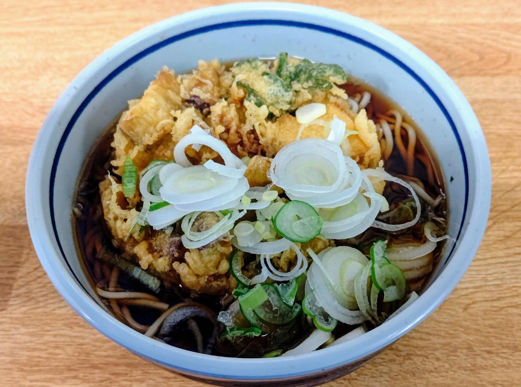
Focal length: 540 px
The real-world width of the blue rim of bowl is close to 0.180 m.
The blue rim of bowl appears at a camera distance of 0.226 m.
